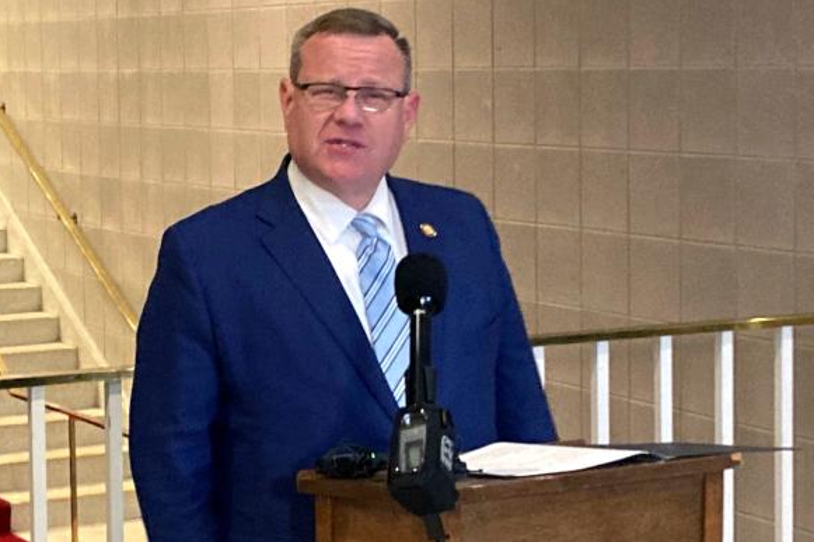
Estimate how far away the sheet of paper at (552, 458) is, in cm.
279.7
